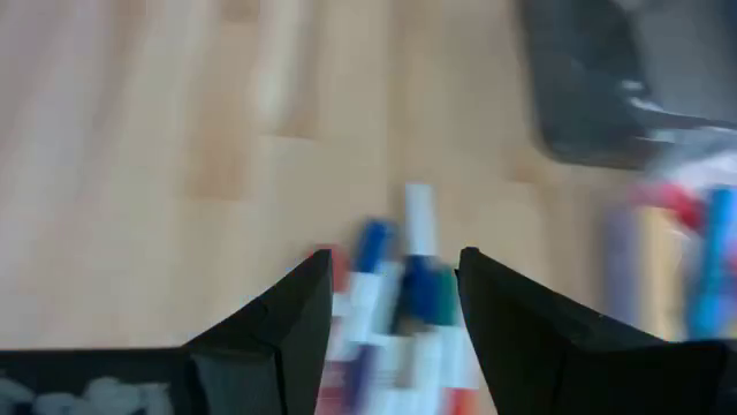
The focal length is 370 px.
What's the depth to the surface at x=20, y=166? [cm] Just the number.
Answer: 21.6
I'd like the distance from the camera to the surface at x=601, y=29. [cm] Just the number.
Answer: 33.2
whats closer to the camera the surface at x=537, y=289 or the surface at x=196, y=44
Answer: surface at x=537, y=289
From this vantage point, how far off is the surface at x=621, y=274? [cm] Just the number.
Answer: 24.9
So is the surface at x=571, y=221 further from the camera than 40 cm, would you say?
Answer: no
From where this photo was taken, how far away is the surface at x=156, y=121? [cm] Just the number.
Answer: 24.1
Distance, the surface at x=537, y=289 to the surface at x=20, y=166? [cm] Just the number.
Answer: 27.6
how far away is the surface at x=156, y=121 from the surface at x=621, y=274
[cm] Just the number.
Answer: 32.0
